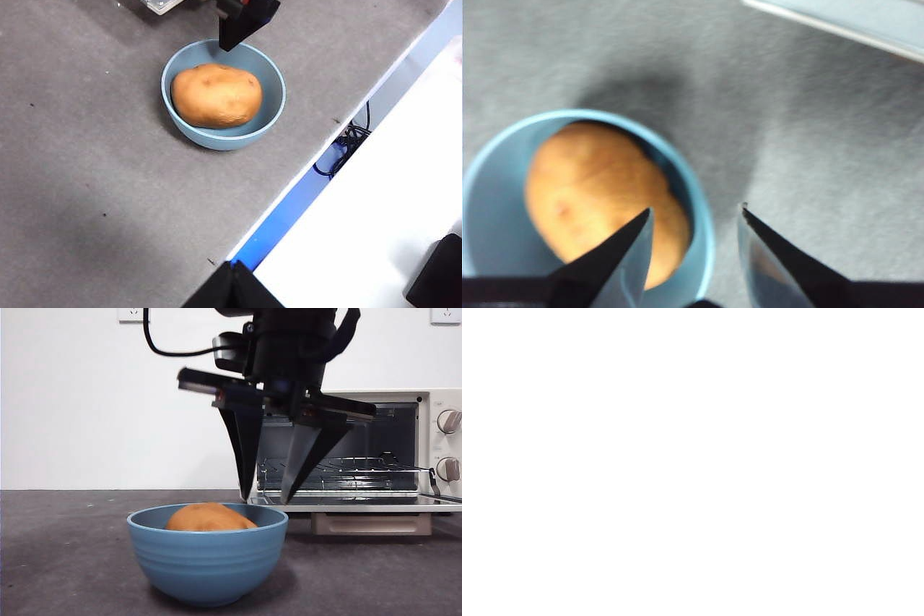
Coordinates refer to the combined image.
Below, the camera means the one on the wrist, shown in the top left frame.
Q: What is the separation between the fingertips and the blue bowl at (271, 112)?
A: 284 millimetres
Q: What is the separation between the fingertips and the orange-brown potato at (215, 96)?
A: 280 millimetres
